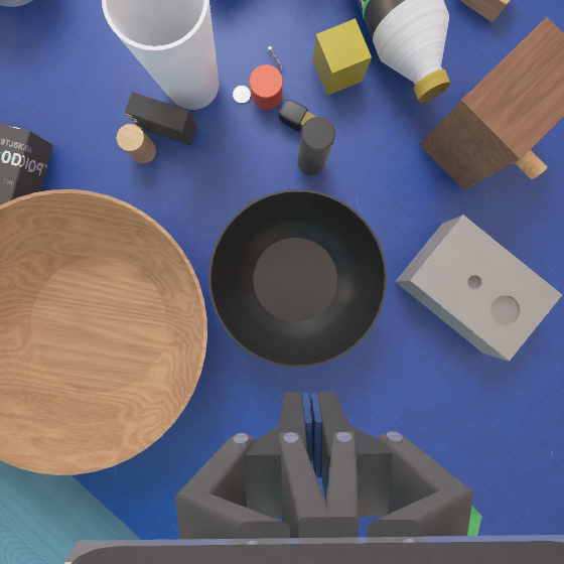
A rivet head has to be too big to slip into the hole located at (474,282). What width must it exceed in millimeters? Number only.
13
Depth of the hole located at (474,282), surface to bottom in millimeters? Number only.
6
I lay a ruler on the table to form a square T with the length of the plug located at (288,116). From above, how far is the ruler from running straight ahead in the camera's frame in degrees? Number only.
28
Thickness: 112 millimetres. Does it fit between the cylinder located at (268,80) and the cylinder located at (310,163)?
nope
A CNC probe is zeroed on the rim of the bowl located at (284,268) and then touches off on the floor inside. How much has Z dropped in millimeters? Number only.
55
